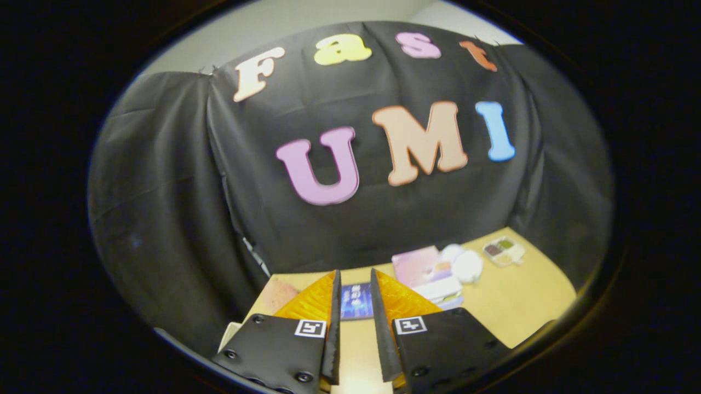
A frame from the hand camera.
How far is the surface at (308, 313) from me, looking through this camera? It's about 7.6 centimetres away.
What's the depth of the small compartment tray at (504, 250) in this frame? The small compartment tray at (504, 250) sits about 49.1 centimetres away.
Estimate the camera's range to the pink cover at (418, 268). The camera is 48.7 centimetres from the pink cover at (418, 268).
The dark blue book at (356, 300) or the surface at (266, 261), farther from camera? The surface at (266, 261).
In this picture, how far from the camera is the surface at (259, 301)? Approximately 45.8 centimetres.
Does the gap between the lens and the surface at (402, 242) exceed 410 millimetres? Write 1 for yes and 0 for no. 1
